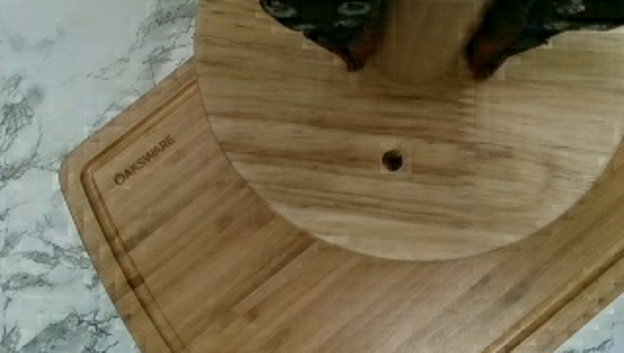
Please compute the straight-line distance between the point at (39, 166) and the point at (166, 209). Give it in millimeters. 113
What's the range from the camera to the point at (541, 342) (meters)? 0.359
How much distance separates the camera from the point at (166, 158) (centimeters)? 40.6
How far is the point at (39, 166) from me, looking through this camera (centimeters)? 43.7
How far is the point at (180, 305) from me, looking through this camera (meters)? 0.384
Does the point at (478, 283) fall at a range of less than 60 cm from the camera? Yes.
